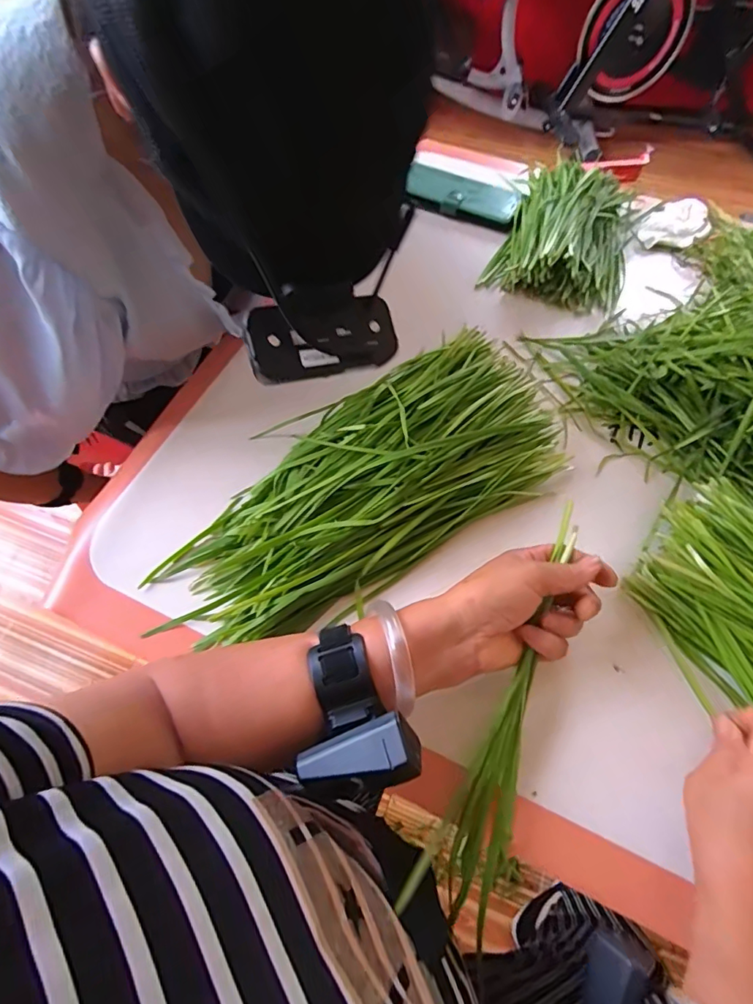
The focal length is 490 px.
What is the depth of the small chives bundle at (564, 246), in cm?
59.7
